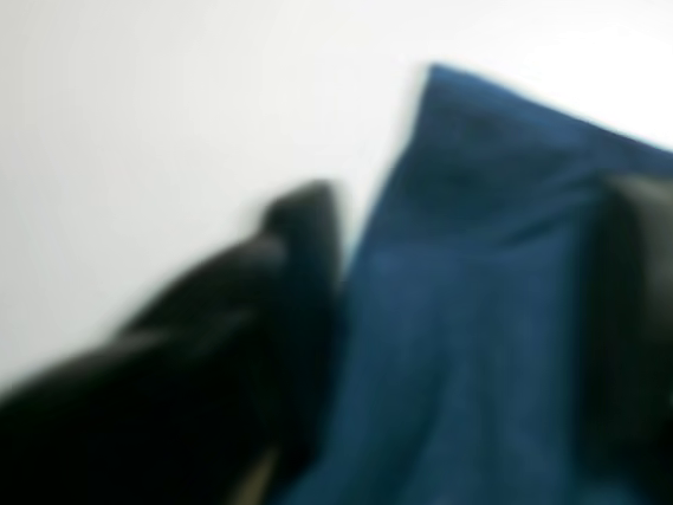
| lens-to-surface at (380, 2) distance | 5.4 inches. |
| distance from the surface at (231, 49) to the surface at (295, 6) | 0.6 inches. |
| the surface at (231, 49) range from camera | 5.7 inches. |
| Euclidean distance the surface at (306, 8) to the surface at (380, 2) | 0.6 inches. |
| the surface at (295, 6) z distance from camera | 5.6 inches. |
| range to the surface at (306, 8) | 5.6 inches. |
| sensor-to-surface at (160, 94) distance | 5.7 inches. |
